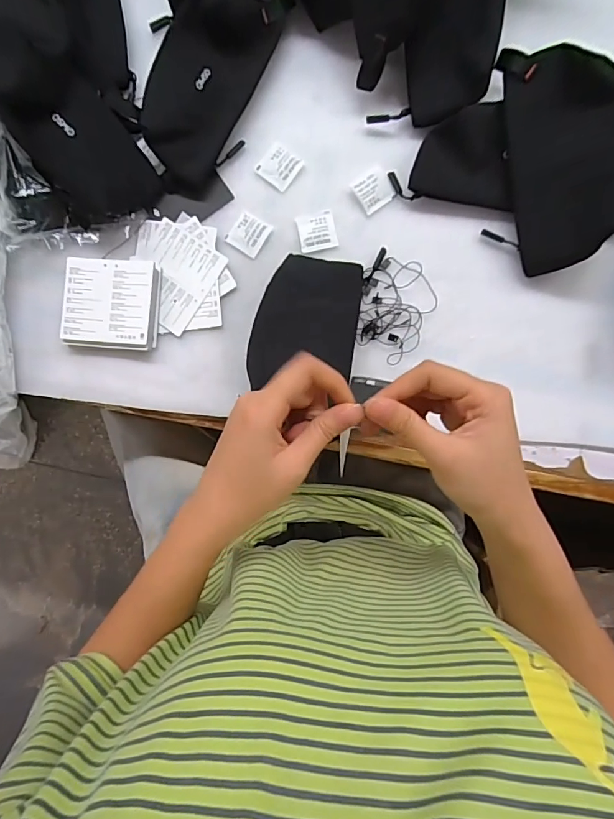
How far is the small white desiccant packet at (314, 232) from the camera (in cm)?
46.6
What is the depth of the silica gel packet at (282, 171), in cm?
47.1
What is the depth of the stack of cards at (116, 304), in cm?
47.8
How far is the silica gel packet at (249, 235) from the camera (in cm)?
47.1
